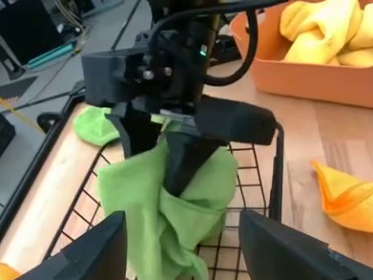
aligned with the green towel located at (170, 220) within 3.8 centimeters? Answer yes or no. no
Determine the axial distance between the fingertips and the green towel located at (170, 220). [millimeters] approx. 159 millimeters
